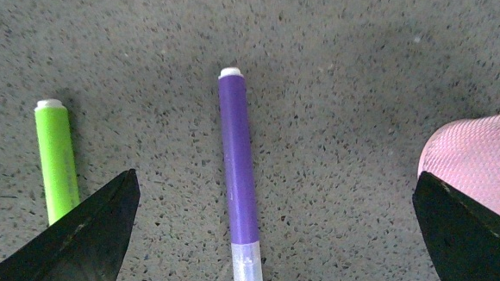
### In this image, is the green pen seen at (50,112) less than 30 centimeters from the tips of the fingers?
Yes

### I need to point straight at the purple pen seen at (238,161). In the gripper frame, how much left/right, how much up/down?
Left: 11 millimeters, down: 46 millimeters

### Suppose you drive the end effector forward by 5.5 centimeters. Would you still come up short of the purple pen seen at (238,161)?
Yes

